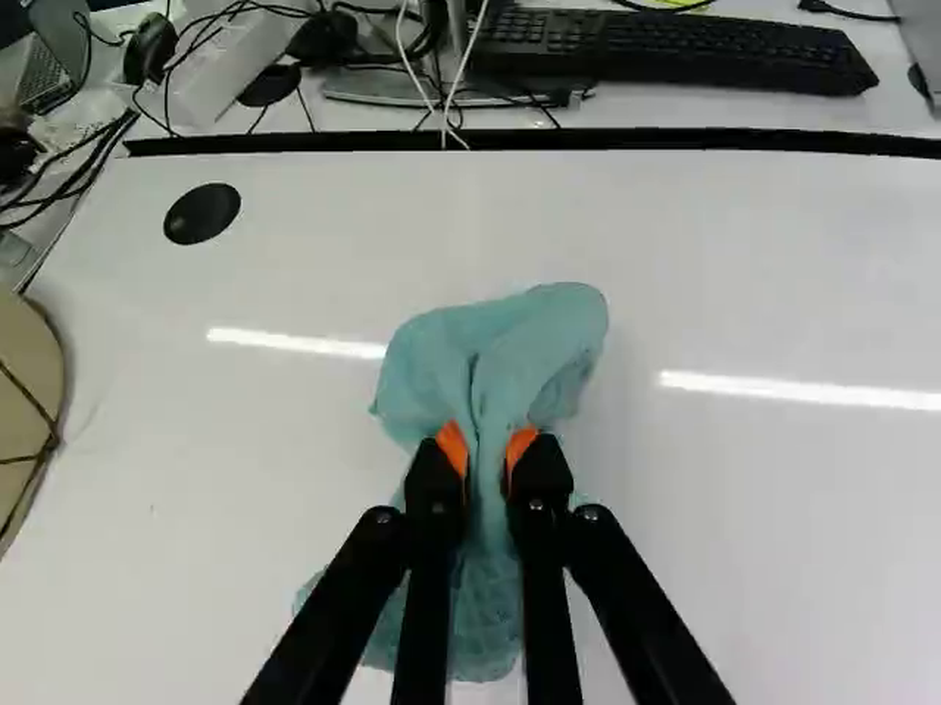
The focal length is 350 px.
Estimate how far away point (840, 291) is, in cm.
29.0
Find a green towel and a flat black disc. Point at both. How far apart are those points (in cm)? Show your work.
Green towel: pixel (424, 373), depth ≈ 15.5 cm
Flat black disc: pixel (203, 212), depth ≈ 38.9 cm
Difference across the image ≈ 33.9 cm
Depth difference = 38.9 − 15.5 = 23.4 cm
Total distance = √(difference across the image² + depth difference²) = √(33.9² + 23.4²) = 41.2 cm
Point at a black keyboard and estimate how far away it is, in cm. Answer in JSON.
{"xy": [678, 55], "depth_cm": 37.2}
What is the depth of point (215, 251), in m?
0.367
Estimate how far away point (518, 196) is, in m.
0.361
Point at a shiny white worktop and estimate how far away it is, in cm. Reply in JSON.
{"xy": [765, 573], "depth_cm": 22.1}
